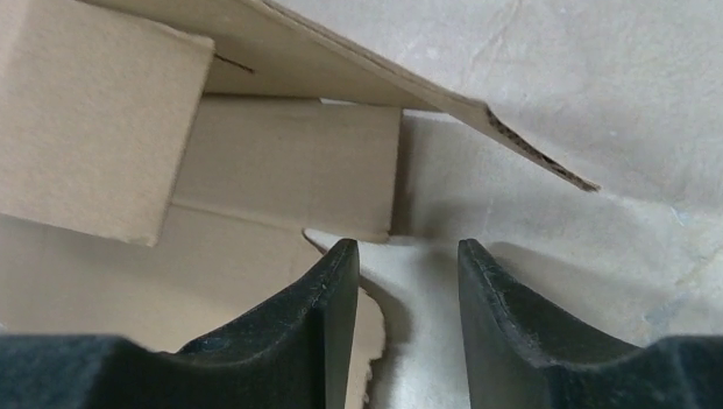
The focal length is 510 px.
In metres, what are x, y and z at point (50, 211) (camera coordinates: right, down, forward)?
(-0.062, 0.001, 0.107)

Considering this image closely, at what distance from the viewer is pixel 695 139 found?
12.3cm

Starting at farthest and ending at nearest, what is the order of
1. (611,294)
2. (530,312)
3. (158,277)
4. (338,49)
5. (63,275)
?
(63,275), (158,277), (611,294), (338,49), (530,312)

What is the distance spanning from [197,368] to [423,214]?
12.6 cm

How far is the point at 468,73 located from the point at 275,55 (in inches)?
2.55

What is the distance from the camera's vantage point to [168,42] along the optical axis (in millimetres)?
120

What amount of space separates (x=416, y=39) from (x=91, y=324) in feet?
0.664

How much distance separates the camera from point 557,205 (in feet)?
0.465

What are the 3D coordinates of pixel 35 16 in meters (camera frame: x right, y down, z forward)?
(-0.067, -0.039, 0.111)

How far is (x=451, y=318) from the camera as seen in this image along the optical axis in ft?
0.515

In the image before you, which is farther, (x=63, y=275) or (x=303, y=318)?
(x=63, y=275)

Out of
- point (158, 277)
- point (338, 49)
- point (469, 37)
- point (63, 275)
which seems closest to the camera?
point (338, 49)

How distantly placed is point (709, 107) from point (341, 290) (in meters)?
0.105

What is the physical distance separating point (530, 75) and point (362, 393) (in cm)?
11.7

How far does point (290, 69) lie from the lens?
0.454ft

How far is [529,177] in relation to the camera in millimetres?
147

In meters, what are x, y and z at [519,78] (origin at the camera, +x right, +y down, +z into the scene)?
(0.049, -0.039, 0.150)

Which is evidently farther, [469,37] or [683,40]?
[469,37]

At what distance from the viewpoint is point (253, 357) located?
0.211 feet

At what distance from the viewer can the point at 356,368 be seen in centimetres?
17.4

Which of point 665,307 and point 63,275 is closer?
point 665,307

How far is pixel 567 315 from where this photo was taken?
3.43 inches

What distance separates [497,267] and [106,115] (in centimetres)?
9.2
